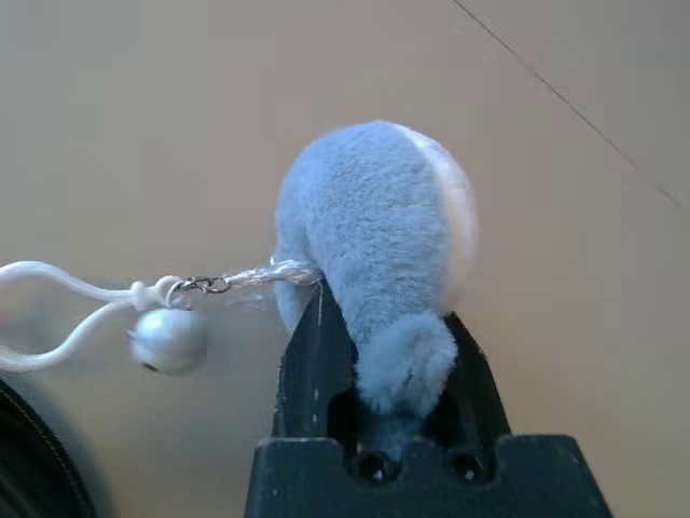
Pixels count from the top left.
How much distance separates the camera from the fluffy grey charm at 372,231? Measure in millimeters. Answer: It's 102 millimeters away.
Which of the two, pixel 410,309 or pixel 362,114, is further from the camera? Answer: Pixel 362,114, by depth.
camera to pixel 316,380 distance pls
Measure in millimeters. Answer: That's 87 millimeters.
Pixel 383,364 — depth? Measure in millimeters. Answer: Depth: 90 millimeters.
